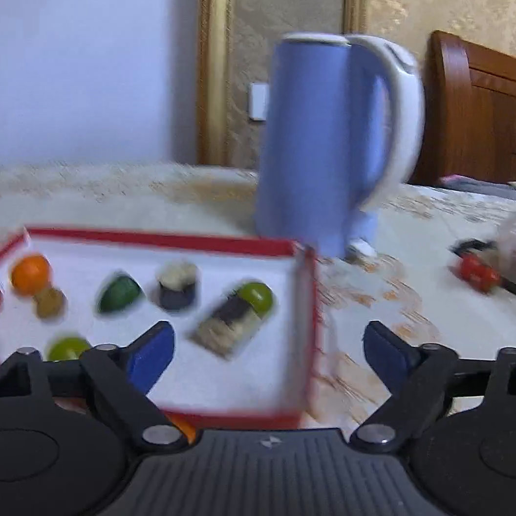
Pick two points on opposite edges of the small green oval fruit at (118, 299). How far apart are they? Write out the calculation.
True span ≈ 2.5 cm
Endpoints: (107, 284), (126, 308)
Span in pixels = √((126 - 107)² + (308 - 284)²) = 31 px
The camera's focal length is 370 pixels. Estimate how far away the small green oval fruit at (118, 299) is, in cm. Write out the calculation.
Distance from the camera = focal length × true span / span in pixels = 370 × 2.5 / 31 = 29.8 cm
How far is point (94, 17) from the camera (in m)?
0.763
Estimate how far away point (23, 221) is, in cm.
43.5
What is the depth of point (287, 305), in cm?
30.9
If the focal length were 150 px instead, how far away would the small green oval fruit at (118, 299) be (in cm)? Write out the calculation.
Distance from the camera = focal length × true span / span in pixels = 150 × 2.5 / 31 = 12.1 cm
